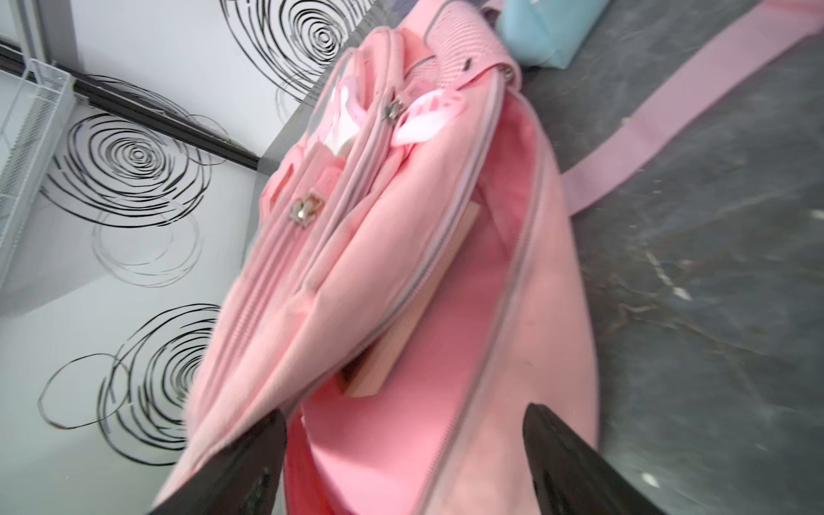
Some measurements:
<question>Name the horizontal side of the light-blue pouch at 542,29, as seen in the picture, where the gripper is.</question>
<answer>Left.</answer>
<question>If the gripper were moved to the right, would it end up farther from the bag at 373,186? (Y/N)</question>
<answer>Y.</answer>
